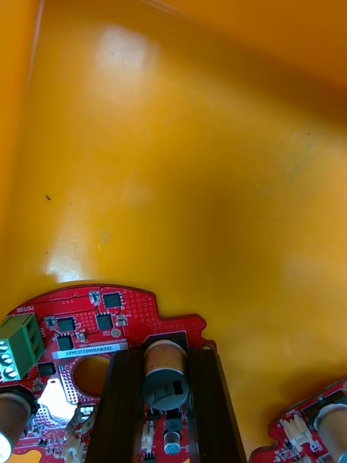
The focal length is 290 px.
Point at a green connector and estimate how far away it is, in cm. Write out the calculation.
Location: (20, 346)
Endpoints: (22, 314), (22, 379)
Size in the image = 379 - 314 = 65 px
True size ≈ 2.1 cm
Distance from the camera = focal length * true size / size in the image = 290 * 2.1 / 65 = 9.4 cm
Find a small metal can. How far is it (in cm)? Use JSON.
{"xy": [164, 372], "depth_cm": 8.8}
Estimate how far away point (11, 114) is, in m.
0.078
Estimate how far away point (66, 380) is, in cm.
11.0
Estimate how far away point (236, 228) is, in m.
0.090
